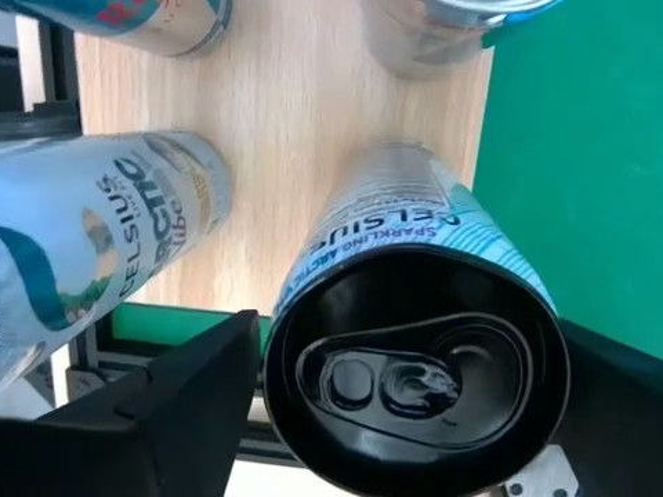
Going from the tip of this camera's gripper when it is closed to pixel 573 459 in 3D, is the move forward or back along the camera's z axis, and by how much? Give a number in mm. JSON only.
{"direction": "back", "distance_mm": 24}

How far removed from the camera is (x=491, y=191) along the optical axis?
0.913 ft

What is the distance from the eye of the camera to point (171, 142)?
20.1 centimetres

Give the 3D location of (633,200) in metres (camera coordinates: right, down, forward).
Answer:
(0.187, -0.029, 0.267)

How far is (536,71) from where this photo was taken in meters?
0.257

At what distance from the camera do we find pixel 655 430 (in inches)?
2.51

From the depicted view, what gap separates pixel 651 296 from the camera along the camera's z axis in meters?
0.280

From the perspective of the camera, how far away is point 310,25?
226 millimetres

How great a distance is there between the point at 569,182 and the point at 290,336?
0.781ft

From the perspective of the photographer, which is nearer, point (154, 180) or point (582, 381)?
point (582, 381)

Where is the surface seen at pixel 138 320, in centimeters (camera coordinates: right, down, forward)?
(-13.8, 5.2, 32.6)

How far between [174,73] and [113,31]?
86 mm

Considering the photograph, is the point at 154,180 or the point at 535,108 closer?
the point at 154,180

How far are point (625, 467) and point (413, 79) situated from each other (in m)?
0.194

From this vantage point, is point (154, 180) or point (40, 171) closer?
point (40, 171)

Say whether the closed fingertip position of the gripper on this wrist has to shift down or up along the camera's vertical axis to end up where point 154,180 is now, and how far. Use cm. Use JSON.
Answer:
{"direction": "up", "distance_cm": 4.6}

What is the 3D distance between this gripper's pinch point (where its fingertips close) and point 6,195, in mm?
104

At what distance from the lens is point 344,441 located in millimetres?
107

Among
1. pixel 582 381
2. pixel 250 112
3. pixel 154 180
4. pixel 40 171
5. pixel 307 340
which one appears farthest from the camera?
pixel 250 112

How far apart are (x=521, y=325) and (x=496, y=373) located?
1.3 cm

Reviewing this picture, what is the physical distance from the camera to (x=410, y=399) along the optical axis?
0.335 feet

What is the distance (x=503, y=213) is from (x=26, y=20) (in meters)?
0.293

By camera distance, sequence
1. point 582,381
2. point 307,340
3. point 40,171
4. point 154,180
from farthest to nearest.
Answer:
1. point 154,180
2. point 40,171
3. point 307,340
4. point 582,381

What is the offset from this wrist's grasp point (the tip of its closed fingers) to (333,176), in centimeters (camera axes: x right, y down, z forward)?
(-1.4, -6.0, 13.7)

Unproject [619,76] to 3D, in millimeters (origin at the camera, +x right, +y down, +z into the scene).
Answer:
(167, -100, 251)

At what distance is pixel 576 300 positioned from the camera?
287 millimetres

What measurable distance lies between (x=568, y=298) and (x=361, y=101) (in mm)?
187
